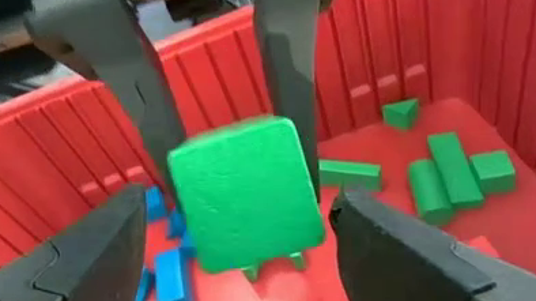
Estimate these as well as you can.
* **tool tip to the blue block at (x=170, y=262):** 15in
* **TCP lateral offset to the long green block at (x=346, y=173):** right 6in
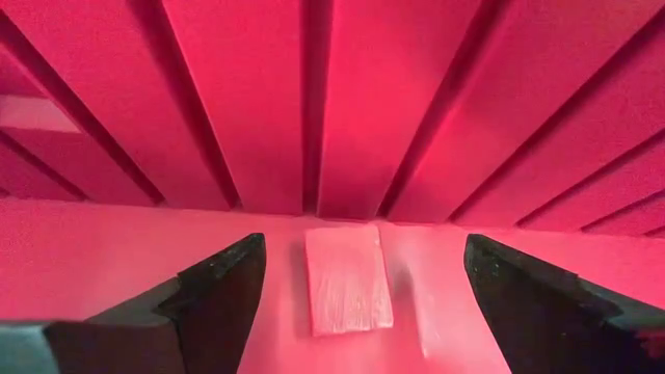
* **tool tip to the small red block at (x=349, y=294):** 1in
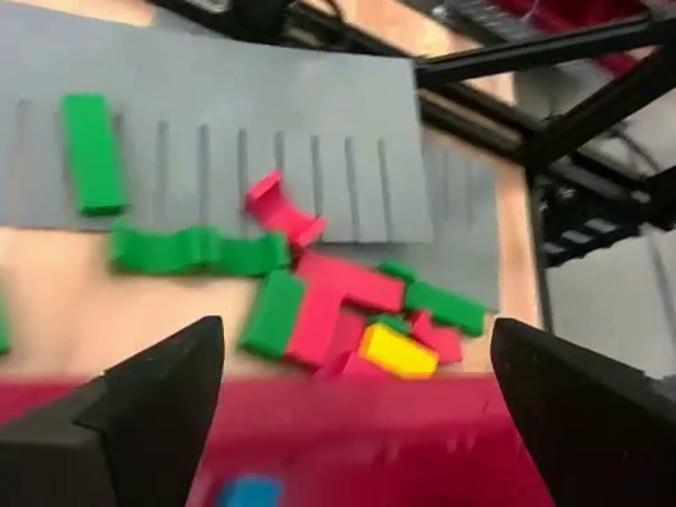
* **tool tip to the yellow block at (x=390, y=349):** 10in
